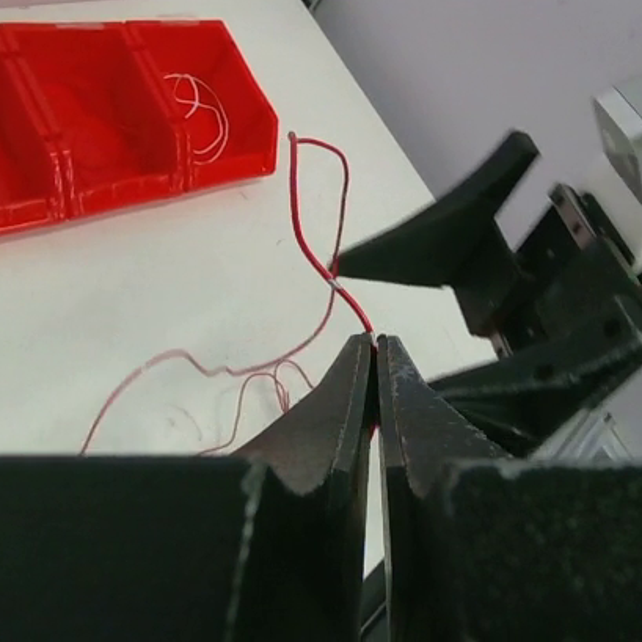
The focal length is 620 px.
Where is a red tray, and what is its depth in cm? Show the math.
Position in the image: (11, 127)
Endpoints: (73, 25), (78, 217)
Size in pixels = √((78 - 73)² + (217 - 25)²) = 192 px
Physical size ≈ 18.6 cm
Depth = focal length · physical size / size in pixels = 620 · 18.6 / 192 = 60.1 cm
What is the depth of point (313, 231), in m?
0.756
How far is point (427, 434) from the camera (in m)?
0.085
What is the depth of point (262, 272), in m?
0.690
